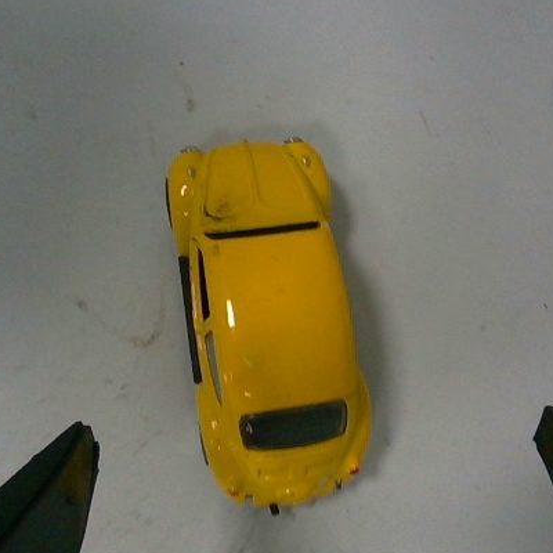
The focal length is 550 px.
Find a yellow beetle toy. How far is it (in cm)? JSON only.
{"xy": [267, 326], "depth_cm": 13.1}
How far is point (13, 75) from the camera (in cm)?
18.0
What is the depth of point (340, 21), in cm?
21.0
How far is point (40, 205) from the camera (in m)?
0.170
